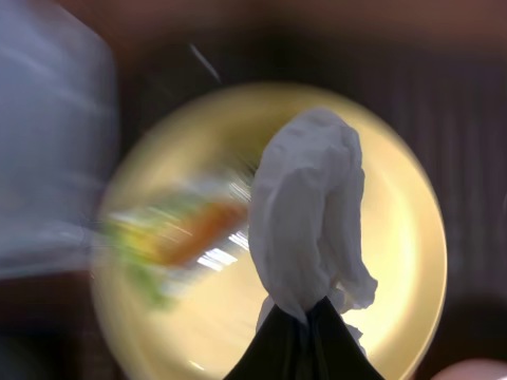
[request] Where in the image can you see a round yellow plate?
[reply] x=402, y=211
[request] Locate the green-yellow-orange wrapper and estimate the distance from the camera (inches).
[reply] x=175, y=234, 6.9 inches
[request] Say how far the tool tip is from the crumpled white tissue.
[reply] 1.3 inches
